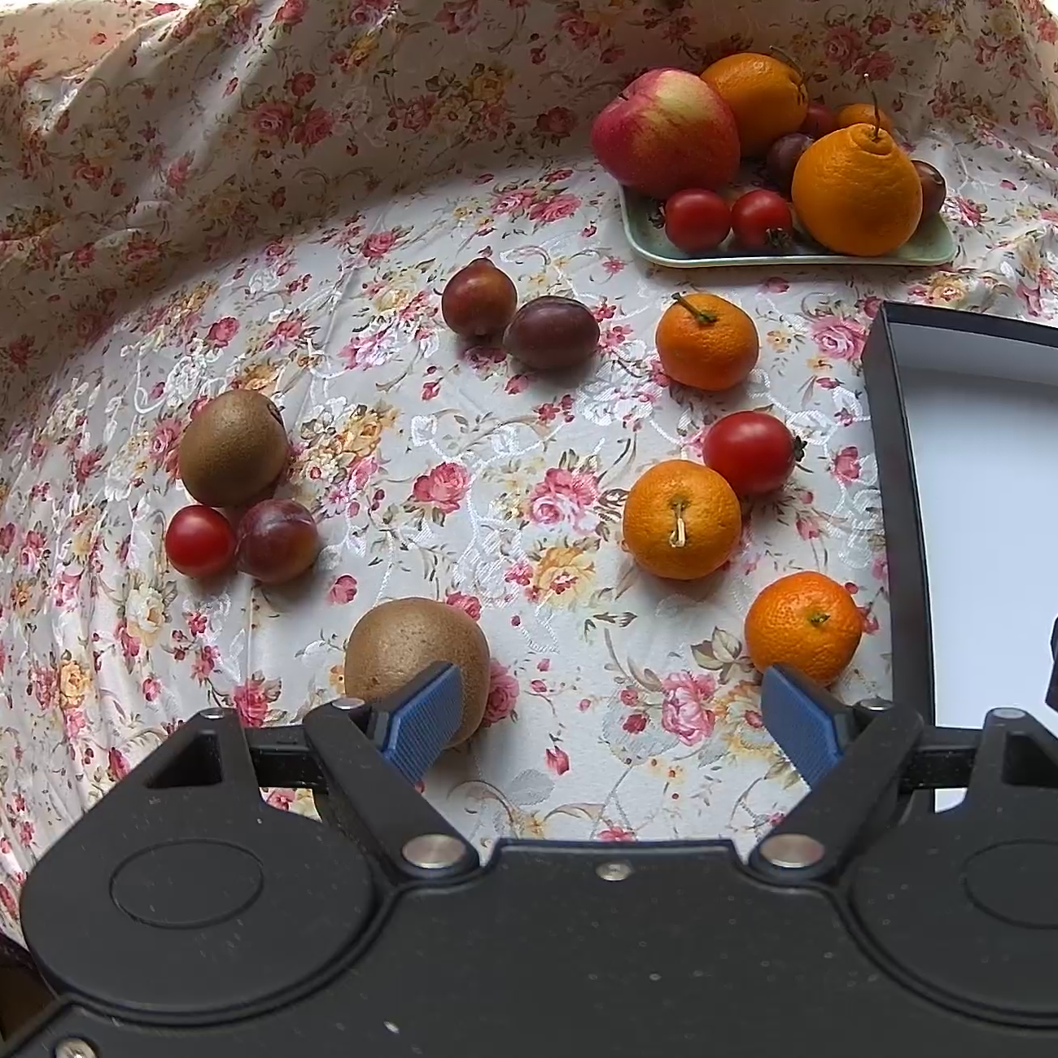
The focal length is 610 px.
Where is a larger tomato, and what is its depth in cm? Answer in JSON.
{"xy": [751, 452], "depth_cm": 21.6}
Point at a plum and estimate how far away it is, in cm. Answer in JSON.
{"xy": [277, 539], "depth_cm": 22.0}
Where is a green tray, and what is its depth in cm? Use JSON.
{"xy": [927, 247], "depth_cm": 28.2}
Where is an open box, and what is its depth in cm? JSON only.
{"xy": [894, 487], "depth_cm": 21.0}
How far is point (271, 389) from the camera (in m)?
0.28
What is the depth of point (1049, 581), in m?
0.21
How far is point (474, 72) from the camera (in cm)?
28.1
